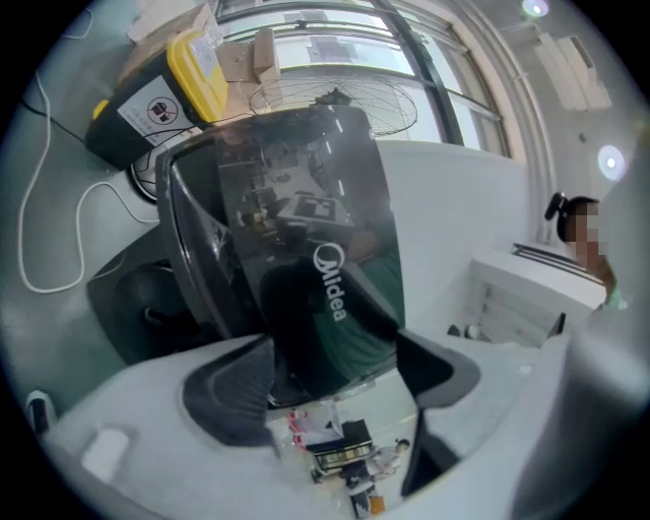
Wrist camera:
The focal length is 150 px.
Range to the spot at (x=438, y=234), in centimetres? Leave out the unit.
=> 112.0
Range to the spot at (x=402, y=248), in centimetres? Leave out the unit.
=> 108.9
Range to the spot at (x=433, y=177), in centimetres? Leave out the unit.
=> 98.7
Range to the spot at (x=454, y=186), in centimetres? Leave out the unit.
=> 103.8
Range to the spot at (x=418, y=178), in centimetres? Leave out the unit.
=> 97.1
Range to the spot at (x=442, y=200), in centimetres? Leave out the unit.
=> 104.9
